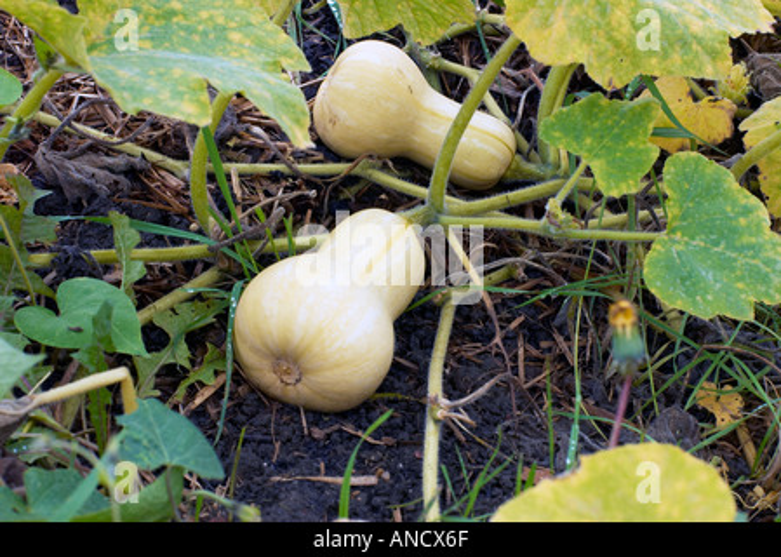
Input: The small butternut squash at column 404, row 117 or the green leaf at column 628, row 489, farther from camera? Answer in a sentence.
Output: The farther one is the small butternut squash.
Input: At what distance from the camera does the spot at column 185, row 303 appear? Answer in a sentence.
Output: The spot at column 185, row 303 sits about 121.7cm away.
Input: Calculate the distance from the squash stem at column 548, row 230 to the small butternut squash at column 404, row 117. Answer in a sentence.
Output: I'd say 25.1cm.
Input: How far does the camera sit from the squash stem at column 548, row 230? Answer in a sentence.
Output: It's roughly 117.4cm from the lens.
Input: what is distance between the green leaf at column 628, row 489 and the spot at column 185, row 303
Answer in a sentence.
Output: They're about 49.5cm apart.
